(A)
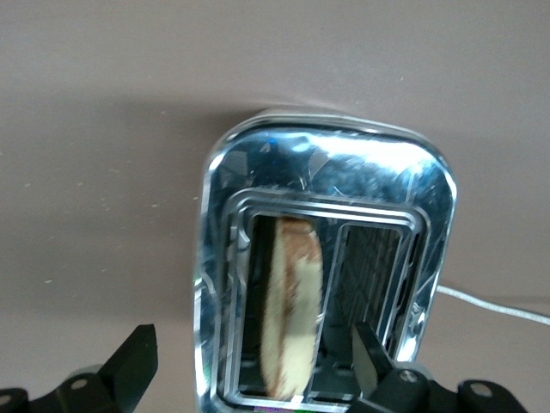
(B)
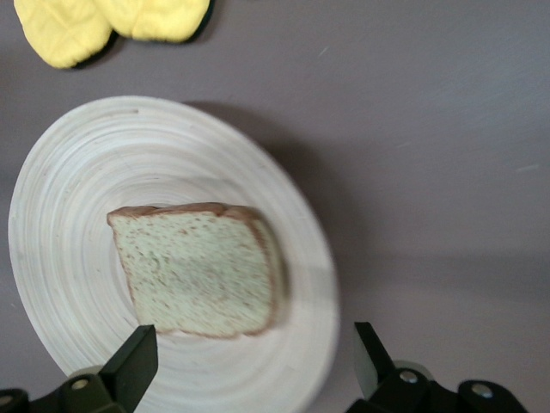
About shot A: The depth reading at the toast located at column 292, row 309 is one hundred seventy-seven millimetres.
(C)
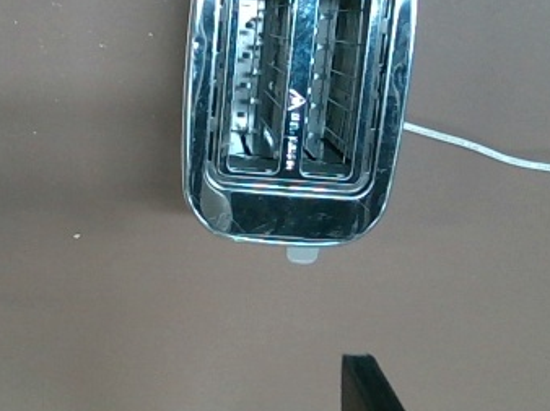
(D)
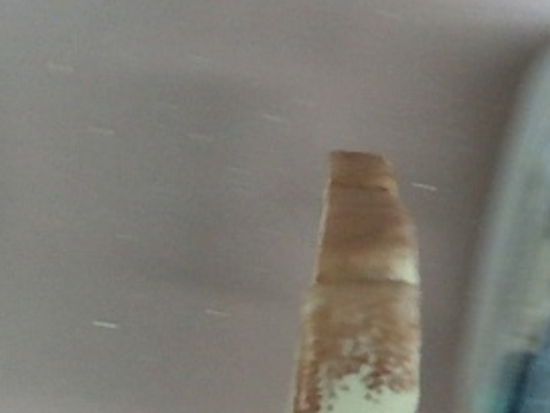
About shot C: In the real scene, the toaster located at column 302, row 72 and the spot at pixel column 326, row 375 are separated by three hundred ninety-two millimetres, point to point.
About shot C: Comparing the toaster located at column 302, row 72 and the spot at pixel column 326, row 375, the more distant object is the spot at pixel column 326, row 375.
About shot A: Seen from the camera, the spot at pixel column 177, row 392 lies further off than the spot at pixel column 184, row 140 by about one hundred nine millimetres.
